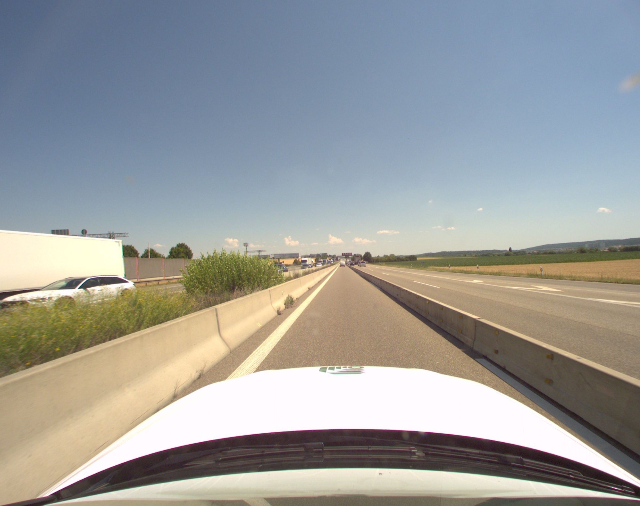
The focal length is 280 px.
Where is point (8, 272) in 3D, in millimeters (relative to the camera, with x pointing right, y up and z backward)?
(-13074, -842, -12524)

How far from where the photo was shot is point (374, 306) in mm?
9323

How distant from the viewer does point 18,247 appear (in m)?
13.0

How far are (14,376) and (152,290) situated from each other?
3333 mm

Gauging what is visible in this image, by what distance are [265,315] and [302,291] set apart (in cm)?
678

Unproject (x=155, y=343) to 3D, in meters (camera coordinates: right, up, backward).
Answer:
(-1.90, -1.05, -3.31)

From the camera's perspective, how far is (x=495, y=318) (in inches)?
279

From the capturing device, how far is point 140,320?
150 inches

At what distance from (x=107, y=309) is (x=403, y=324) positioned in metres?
5.67

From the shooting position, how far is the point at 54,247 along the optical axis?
47.6ft

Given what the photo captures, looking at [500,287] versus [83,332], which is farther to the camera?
[500,287]

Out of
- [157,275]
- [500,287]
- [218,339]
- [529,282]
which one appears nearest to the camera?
[218,339]

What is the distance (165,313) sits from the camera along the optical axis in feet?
13.5

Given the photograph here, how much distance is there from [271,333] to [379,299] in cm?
635

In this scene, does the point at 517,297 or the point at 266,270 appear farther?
the point at 517,297

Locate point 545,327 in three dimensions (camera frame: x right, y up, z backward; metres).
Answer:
(5.17, -1.67, -5.93)

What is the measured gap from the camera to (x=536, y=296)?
1119 centimetres

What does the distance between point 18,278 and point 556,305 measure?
848 inches

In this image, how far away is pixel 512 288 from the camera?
14775mm

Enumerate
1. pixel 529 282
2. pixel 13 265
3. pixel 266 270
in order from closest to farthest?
1. pixel 266 270
2. pixel 13 265
3. pixel 529 282

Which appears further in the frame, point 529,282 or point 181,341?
point 529,282

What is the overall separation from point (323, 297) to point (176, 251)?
8071 centimetres

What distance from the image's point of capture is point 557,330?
562 centimetres
